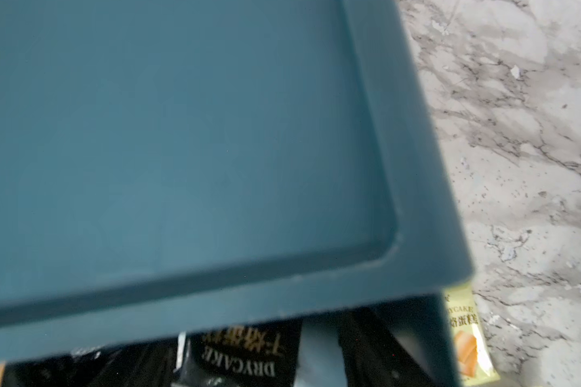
Query: From the gripper's perspective, how far above or below its aim is the black packet @ (x=239, y=360) (centimeters)?
Result: In gripper coordinates, the vertical delta from the gripper's pointing axis to the black packet @ (x=239, y=360) is 1.7 centimetres down.
Query: How much do the fingers need to go left or right to get in line with the black packet @ (x=239, y=360) (centimeters)?
Result: The left/right displacement of the black packet @ (x=239, y=360) relative to the tool tip is 0.6 centimetres to the left.
